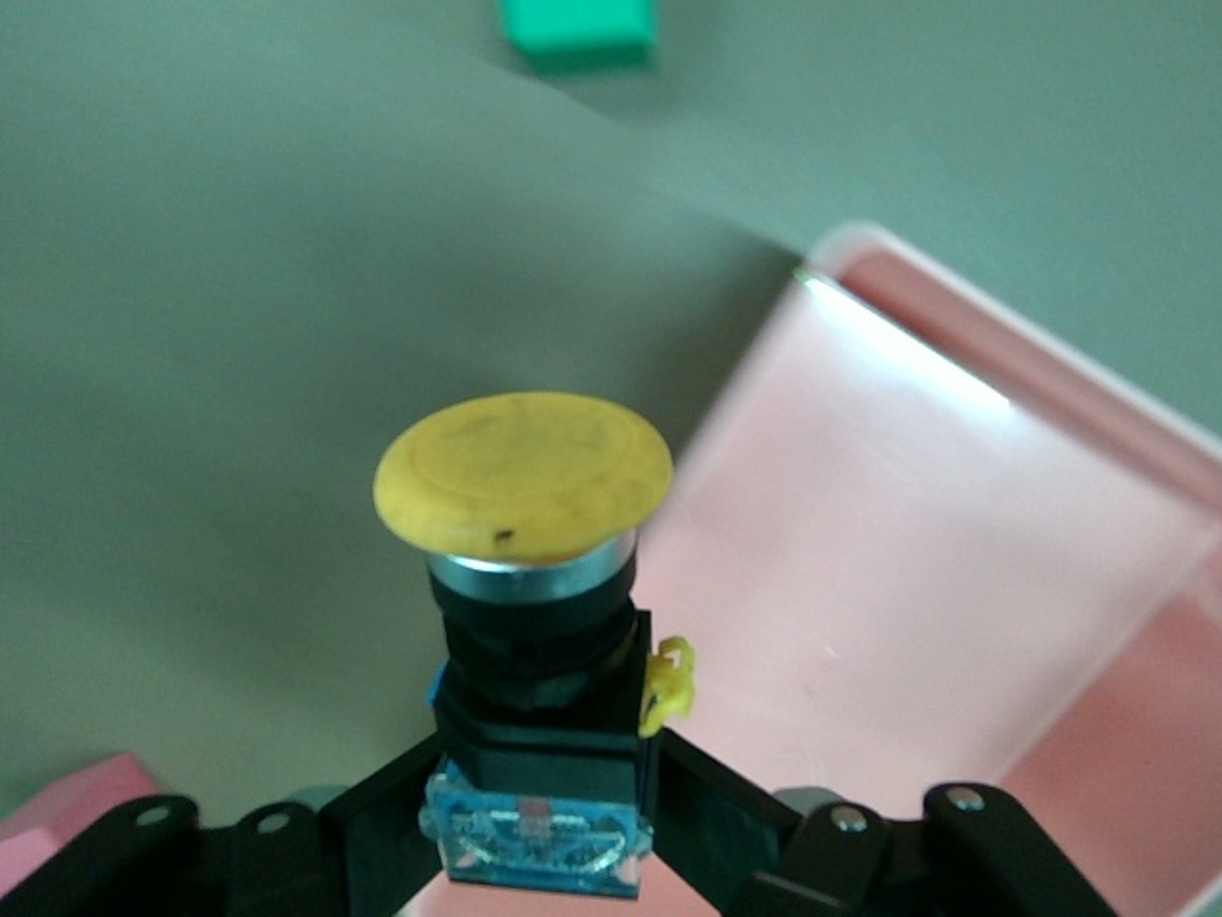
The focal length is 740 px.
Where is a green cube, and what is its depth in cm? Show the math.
Pixel: (558, 33)
Endpoints: (506, 35), (655, 35)
Apparent size = 655 - 506 = 149 px
True size ~ 5.3 cm
Depth = focal length * true size / apparent size = 740 * 5.3 / 149 = 26.3 cm
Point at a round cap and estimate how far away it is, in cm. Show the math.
Pixel: (524, 476)
Endpoints: (375, 478), (671, 478)
Apparent size = 671 - 375 = 296 px
True size ~ 3.8 cm
Depth = focal length * true size / apparent size = 740 * 3.8 / 296 = 9.5 cm
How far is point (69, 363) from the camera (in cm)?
36.3
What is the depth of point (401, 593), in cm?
37.5
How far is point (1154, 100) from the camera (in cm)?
28.5
